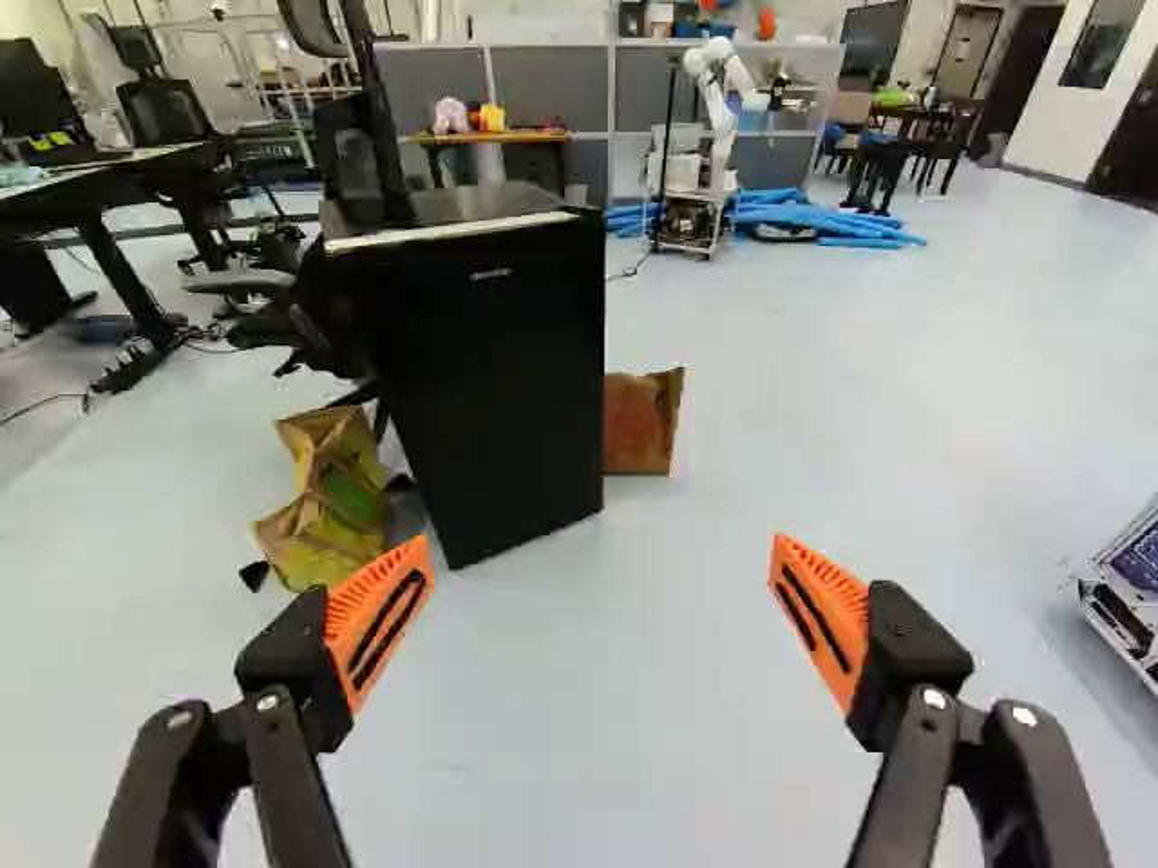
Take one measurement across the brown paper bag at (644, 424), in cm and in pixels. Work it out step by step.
Physical size ≈ 31.8 cm
Edge pixels: (644, 375), (644, 474)
Apparent size = 474 − 375 = 99 px
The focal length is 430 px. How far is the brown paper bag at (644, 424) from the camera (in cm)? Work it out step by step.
Depth = focal length × physical size / apparent size = 430 × 31.8 / 99 = 138.1 cm
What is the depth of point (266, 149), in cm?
477.7
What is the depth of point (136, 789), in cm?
8.2
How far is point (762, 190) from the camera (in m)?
3.482
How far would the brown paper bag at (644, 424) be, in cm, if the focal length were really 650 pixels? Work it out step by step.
Depth = focal length × physical size / apparent size = 650 × 31.8 / 99 = 208.8 cm
